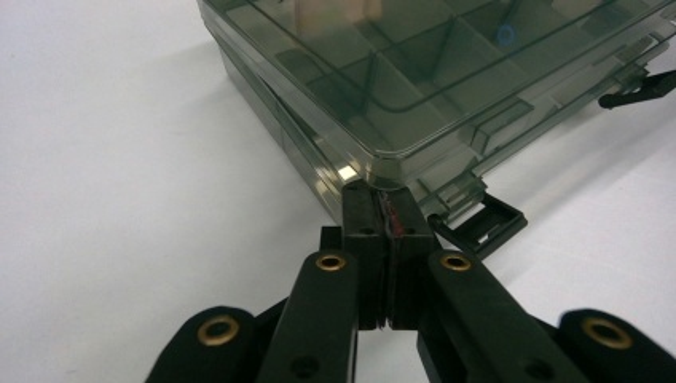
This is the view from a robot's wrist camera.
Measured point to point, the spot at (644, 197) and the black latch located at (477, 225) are 0.118 m apart.
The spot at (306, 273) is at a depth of 0.068 m.
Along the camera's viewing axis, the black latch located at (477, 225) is 0.125 m out.
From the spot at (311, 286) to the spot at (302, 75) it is 0.086 m.
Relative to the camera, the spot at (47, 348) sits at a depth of 0.122 m.
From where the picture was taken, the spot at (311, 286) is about 0.065 m away.
